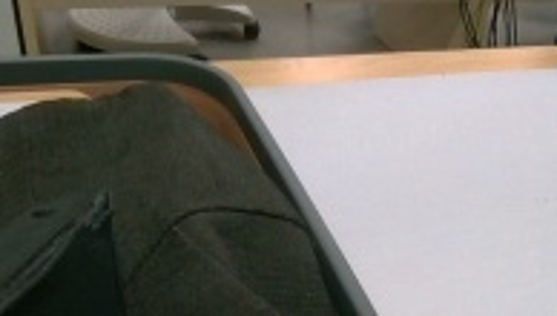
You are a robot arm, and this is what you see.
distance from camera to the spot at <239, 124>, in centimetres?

It's roughly 24.6 cm from the lens.

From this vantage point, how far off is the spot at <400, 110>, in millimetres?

Maybe 448 mm.

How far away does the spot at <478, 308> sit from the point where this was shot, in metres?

The camera is 0.279 m from the spot at <478, 308>.

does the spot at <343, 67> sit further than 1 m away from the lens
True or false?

false

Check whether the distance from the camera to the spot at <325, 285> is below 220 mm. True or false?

true

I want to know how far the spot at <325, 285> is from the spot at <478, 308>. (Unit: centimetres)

I'd say 14.3 cm.

